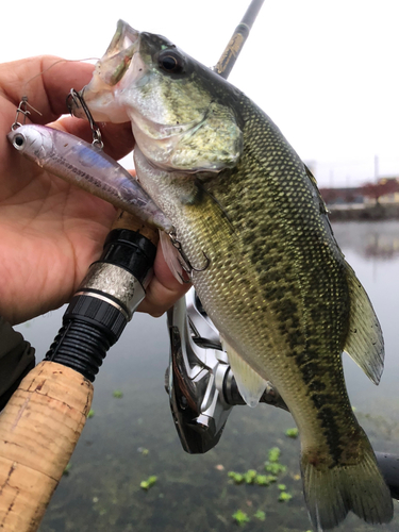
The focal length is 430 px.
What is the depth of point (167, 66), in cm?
17.4
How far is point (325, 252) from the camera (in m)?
0.179
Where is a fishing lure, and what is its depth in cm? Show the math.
Location: (86, 169)
Edge pixels: (14, 125), (171, 225)
Size in the image = sqrt((171 - 14)**2 + (225 - 125)**2) = 186 px
Real size ~ 6.9 cm
Depth = focal length * real size / size in the image = 430 * 6.9 / 186 = 16.0 cm
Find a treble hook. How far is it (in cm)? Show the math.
Location: (88, 115)
Edge pixels: (70, 89), (102, 147)
Size in the image = sqrt((102 - 70)**2 + (147 - 89)**2) = 66 px
Real size ~ 2.5 cm
Depth = focal length * real size / size in the image = 430 * 2.5 / 66 = 16.3 cm
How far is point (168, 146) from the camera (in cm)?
16.9
